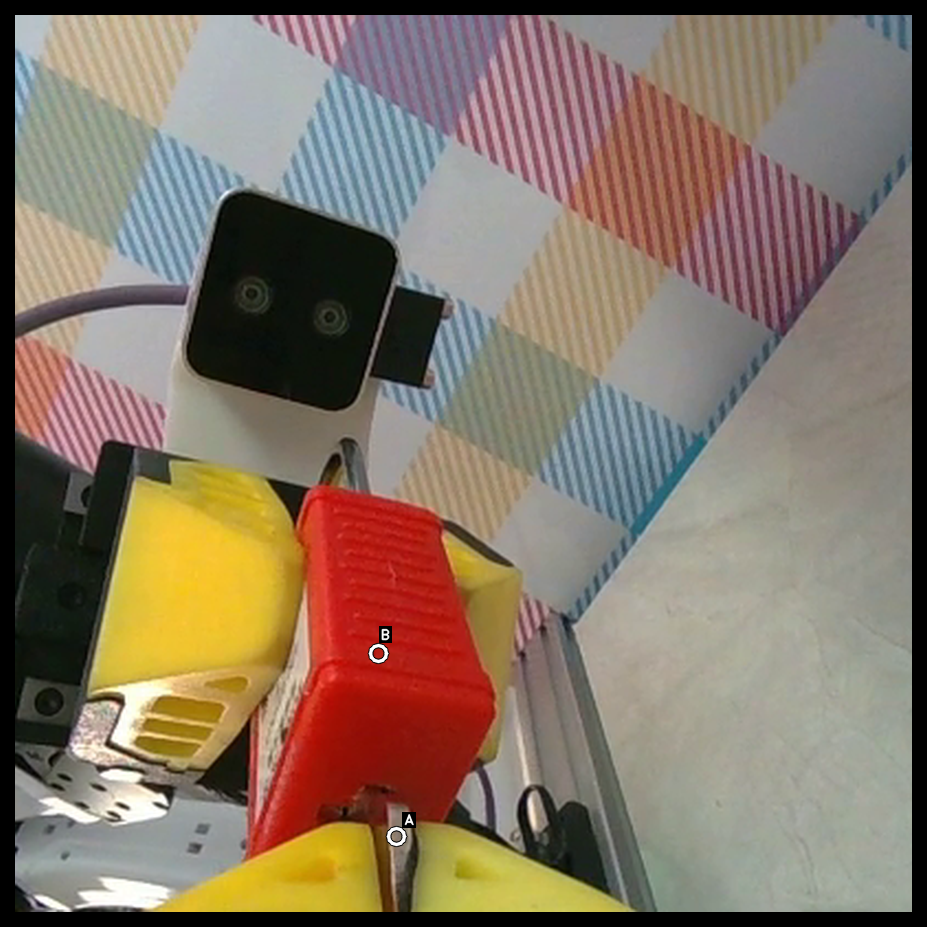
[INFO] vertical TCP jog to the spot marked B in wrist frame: up: 2.1 cm
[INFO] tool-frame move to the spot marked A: right: 0.1 cm, up: 0.9 cm and back: 0.4 cm
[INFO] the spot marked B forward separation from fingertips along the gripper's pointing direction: 1.1 cm
